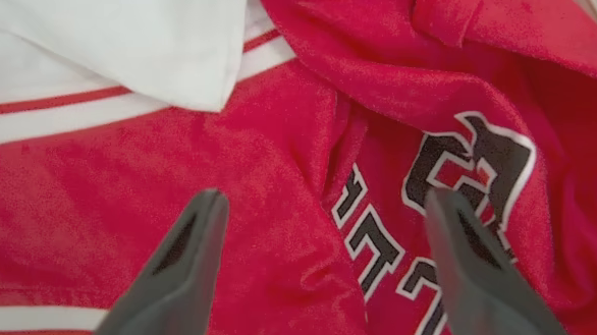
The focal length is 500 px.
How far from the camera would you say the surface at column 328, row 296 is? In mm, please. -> 173
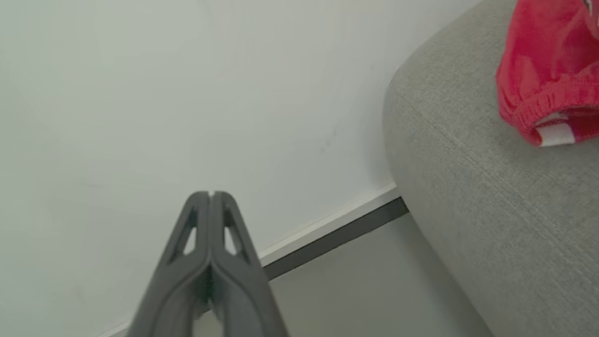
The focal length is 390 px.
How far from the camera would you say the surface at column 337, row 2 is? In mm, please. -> 544
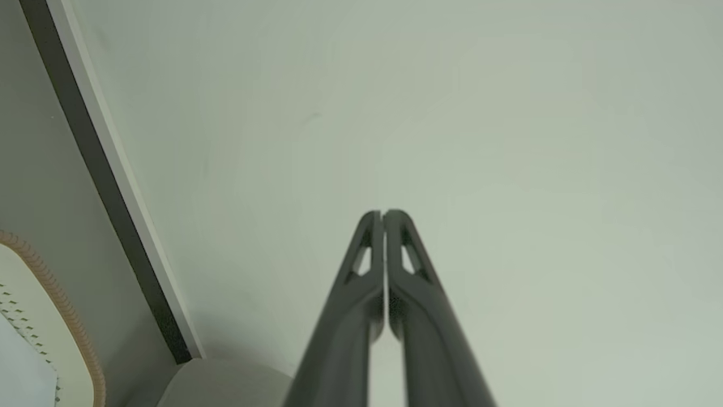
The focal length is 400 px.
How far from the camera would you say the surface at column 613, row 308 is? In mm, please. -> 729
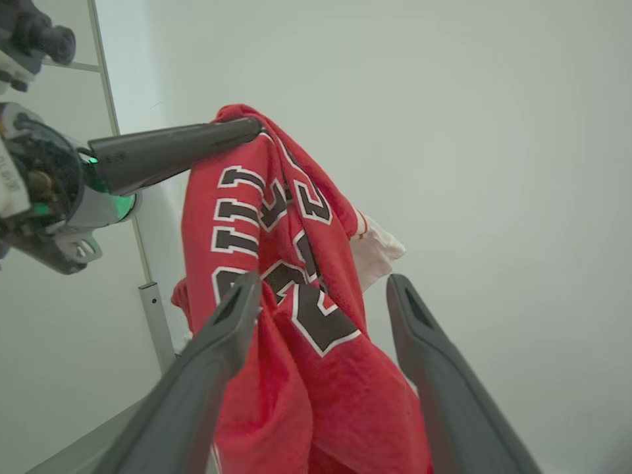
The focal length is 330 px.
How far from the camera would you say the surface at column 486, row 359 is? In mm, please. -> 549
